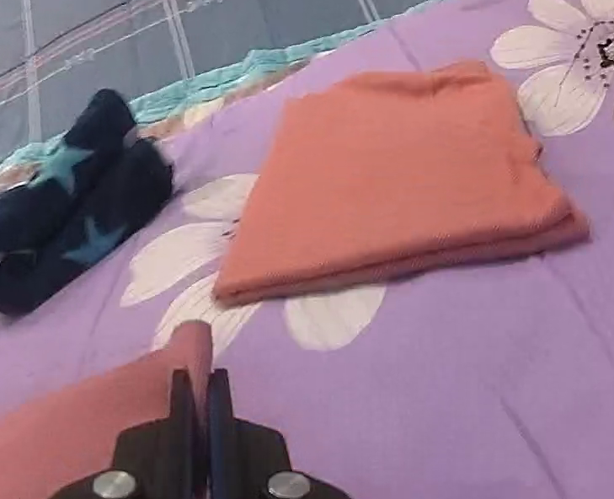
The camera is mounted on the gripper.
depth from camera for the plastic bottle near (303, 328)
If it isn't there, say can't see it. can't see it
Give a pixel on a folded salmon garment, and its distance along the optical axis in m. If it isn't there, say can't see it. (398, 180), 0.289 metres
